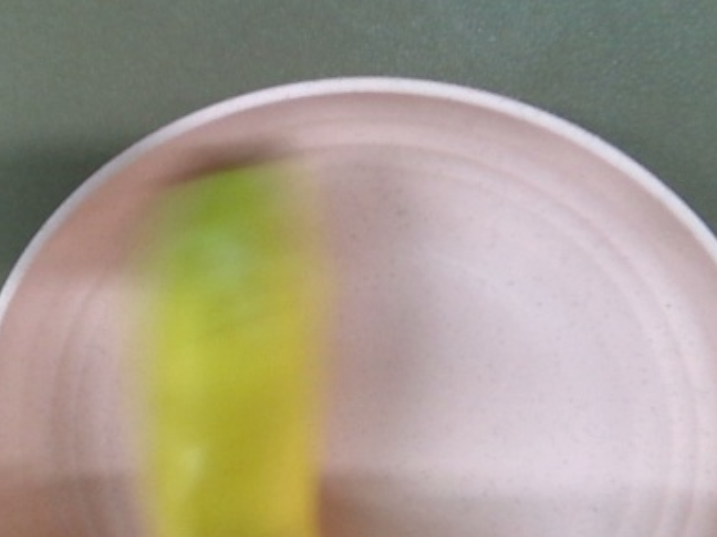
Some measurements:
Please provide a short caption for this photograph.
Blurred object over a round dish
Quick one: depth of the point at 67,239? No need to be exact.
17 centimetres.
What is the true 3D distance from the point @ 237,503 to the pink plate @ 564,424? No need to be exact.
9 centimetres.
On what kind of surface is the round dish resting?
The round dish is resting on a dark green surface.
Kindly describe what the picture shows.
The picture shows a blurred yellow and green object in front of a pale pink round dish on a dark green surface.
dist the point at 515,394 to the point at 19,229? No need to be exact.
13 centimetres.
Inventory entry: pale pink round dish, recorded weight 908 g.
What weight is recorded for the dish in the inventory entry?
908 g
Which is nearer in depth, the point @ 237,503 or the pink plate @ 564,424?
The point @ 237,503.
